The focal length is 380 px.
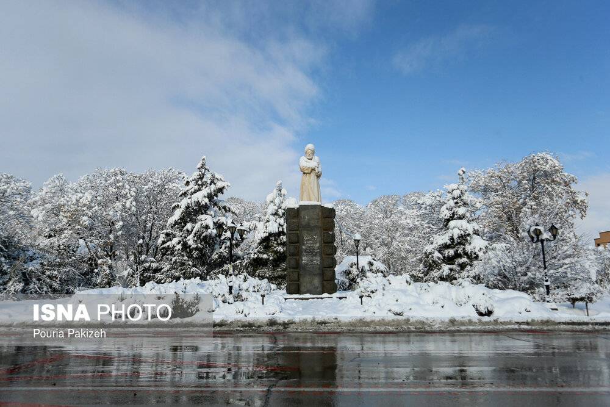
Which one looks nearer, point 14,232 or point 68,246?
point 14,232

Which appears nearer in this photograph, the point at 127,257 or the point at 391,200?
the point at 127,257

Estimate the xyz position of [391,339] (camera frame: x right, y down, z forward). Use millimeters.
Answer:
(2435, 3838, 10703)

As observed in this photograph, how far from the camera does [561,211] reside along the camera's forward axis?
20969mm

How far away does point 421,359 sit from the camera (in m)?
7.73

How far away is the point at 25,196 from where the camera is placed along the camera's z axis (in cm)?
2673

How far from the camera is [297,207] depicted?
20109 millimetres

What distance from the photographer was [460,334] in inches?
460

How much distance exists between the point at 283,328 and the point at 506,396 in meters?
9.08

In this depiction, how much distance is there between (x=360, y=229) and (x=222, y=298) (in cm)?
3955

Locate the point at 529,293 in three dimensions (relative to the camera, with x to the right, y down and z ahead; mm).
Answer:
(10092, 4064, 17078)

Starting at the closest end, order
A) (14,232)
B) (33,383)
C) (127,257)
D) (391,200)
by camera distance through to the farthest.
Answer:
(33,383) < (14,232) < (127,257) < (391,200)

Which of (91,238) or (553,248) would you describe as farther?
(91,238)

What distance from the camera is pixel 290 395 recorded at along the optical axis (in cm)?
527

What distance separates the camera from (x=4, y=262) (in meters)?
20.3

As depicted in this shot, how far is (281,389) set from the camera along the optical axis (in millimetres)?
5562

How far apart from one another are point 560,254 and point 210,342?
15980 mm

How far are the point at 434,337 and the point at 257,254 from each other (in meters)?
18.1

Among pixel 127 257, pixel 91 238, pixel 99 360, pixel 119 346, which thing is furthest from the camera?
pixel 127 257

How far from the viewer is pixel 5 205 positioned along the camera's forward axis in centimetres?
2392

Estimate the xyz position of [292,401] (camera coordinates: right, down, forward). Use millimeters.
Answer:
(-165, 2611, 4996)

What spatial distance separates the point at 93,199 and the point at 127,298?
2516 centimetres

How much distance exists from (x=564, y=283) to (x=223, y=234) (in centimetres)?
2254
